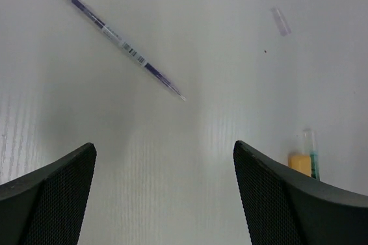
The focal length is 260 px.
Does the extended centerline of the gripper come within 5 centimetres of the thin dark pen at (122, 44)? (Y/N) Y
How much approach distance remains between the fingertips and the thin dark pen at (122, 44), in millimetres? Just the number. 113
